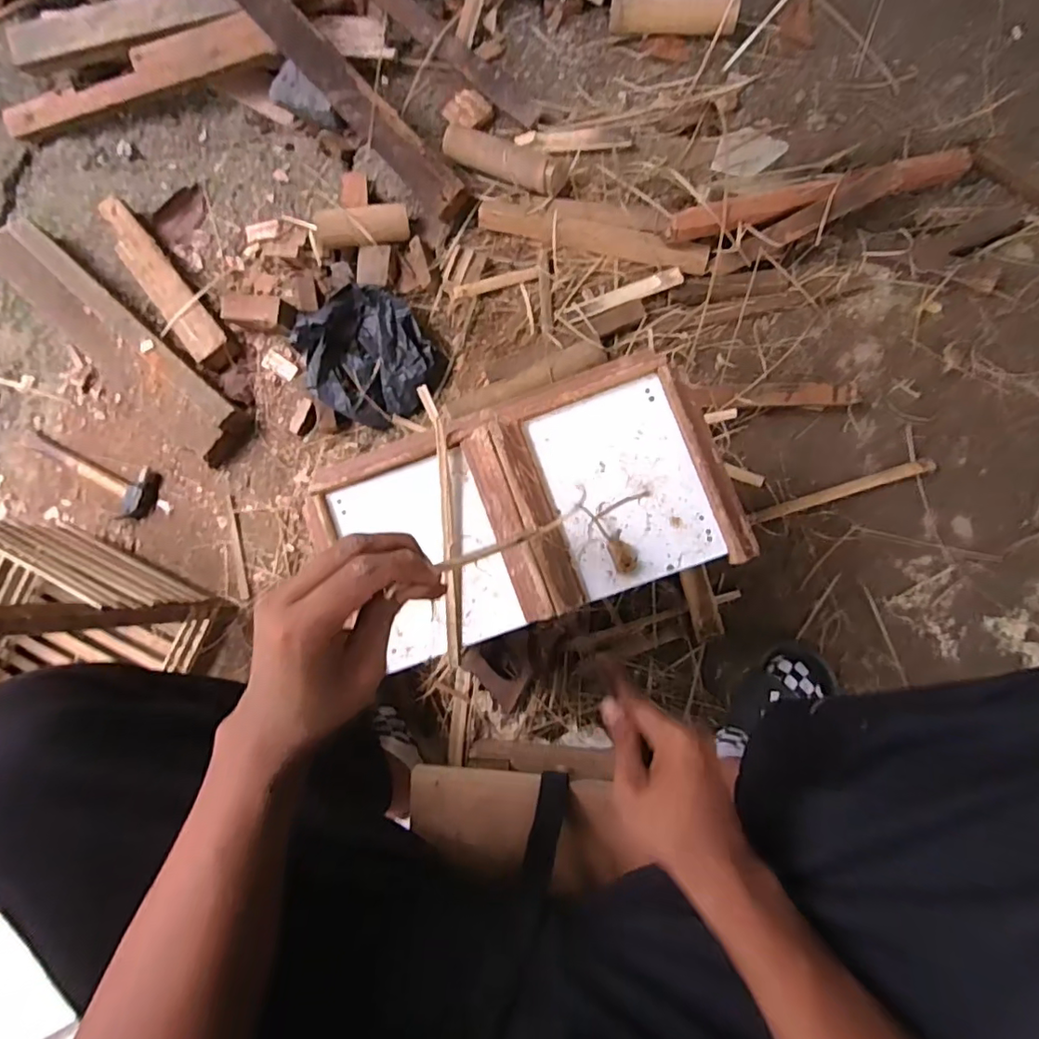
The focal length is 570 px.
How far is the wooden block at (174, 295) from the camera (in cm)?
92.8
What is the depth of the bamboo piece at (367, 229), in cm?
85.3
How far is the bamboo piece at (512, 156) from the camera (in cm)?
86.4
